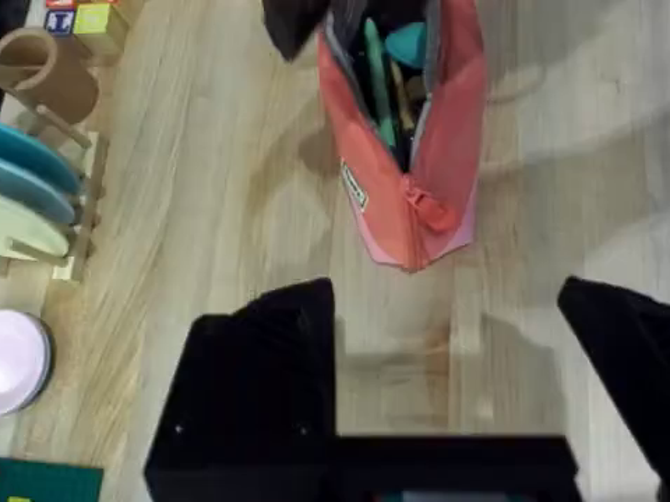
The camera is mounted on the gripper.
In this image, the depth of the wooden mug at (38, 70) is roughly forty-one centimetres.
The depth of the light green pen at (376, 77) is thirty-eight centimetres.
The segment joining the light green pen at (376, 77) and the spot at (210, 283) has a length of twenty centimetres.
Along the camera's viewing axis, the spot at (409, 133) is thirty-seven centimetres out.
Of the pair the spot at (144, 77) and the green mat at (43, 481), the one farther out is the spot at (144, 77).
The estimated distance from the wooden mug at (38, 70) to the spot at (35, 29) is three centimetres.
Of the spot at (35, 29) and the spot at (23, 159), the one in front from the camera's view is the spot at (23, 159).
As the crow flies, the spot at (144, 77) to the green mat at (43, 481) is thirty-four centimetres.
